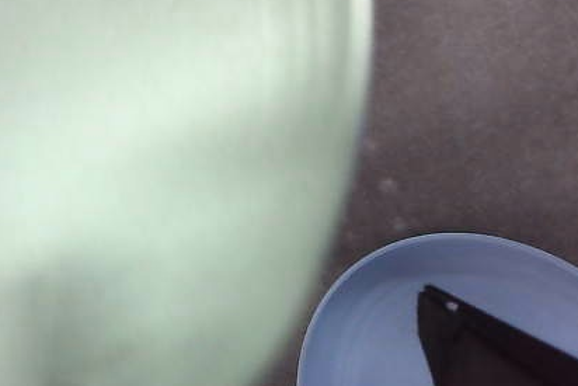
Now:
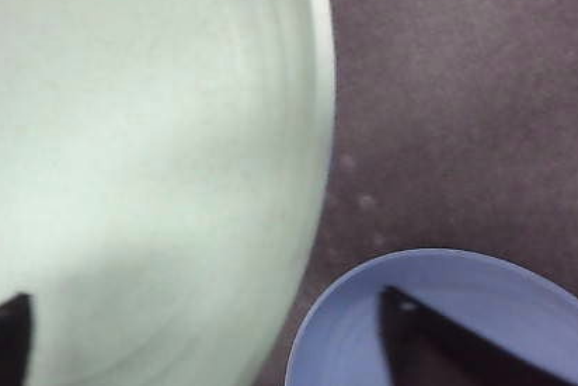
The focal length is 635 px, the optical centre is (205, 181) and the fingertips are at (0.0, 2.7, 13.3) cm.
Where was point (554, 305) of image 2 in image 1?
out of view
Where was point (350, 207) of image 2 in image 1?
[370, 191]
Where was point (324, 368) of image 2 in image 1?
[338, 354]
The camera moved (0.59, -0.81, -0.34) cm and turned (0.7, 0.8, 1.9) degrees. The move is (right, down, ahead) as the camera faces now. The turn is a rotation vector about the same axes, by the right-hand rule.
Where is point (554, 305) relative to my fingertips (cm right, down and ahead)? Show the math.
Same point in image 1: out of view, so can't triangulate
Depth ≈ 27.5 cm
Right of the camera = (x - centre x) · depth / focal length = (554 - 205) · 27.5 / 635 = 15.1 cm
Down from the camera = (y - centre y) · depth / focal length = (305 - 181) · 27.5 / 635 = 5.4 cm
From the fingertips = (right, down, depth) - fingertips = (15.1, 5.4, 27.5) - (0.0, 2.7, 13.3) = (15.1, 2.7, 14.2) cm
Between the fingers? no
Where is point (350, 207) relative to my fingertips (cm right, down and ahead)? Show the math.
Same point in image 1: (370, 191)
Lens distortion: small
Corrected for the turn = (370, 191) rotated by (-0.7, -0.8, -1.9) degrees = (361, 193)
Shift in y = 193 - 207 = -14 px
Pixels from centre = 193 - 181 = 12 px
Depth = (focal length · move down - pixels from centre · move ahead) / shift = (635 · (-0.81) - 12 · (-0.34)) / (-14) = (-514.35 - (-4.08)) / (-14) = -510.27 / (-14) = 36.4 cm
Right of the camera = (x - centre x) · depth / focal length = (350 - 205) · 36.4 / 635 = 8.3 cm
Down from the camera = (y - centre y) · depth / focal length = (207 - 181) · 36.4 / 635 = 1.5 cm
From the fingertips = (right, down, depth) - fingertips = (8.3, 1.5, 36.4) - (0.0, 2.7, 13.3) = (8.3, -1.2, 23.1) cm
Between the fingers? no
